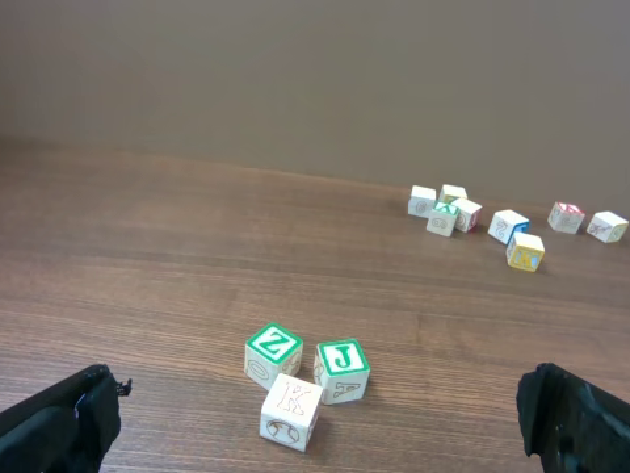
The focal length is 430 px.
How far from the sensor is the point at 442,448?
271 millimetres

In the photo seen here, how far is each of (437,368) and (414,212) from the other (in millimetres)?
258

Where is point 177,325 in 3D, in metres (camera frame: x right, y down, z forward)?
(-0.108, 0.070, 0.338)

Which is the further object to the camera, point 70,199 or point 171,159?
point 171,159

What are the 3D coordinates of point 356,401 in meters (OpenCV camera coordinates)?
(0.029, 0.115, 0.295)

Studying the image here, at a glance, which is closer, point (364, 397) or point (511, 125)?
point (364, 397)

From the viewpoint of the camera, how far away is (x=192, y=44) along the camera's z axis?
55.7cm

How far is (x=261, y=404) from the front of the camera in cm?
28.5

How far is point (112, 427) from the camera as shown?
96 mm

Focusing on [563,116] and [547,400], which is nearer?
[547,400]

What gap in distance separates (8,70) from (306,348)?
585 millimetres

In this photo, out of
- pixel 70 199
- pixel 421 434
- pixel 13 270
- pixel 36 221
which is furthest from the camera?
pixel 70 199

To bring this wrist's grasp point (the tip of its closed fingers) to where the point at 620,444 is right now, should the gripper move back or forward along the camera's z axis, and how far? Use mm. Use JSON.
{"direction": "back", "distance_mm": 29}

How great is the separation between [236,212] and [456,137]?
31.8cm

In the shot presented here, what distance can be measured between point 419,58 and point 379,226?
22.3 centimetres

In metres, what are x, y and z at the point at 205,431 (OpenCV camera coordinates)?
(-0.068, 0.120, 0.263)

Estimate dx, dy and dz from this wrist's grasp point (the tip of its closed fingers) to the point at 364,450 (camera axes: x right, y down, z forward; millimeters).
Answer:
(29, 99, 169)

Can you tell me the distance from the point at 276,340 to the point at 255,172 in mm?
353

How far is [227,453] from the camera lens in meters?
0.254

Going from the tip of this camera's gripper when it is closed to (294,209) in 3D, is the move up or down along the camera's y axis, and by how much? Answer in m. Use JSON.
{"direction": "up", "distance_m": 0.067}

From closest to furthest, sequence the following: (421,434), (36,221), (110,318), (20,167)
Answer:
(421,434)
(110,318)
(36,221)
(20,167)

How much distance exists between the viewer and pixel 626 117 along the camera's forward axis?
1.806ft

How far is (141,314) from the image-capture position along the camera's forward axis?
0.344 meters

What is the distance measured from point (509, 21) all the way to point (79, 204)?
0.546 m

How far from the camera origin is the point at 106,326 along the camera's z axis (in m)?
0.329

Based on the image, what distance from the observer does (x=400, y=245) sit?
48.2 centimetres

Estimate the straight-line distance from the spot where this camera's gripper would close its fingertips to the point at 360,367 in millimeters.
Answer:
199
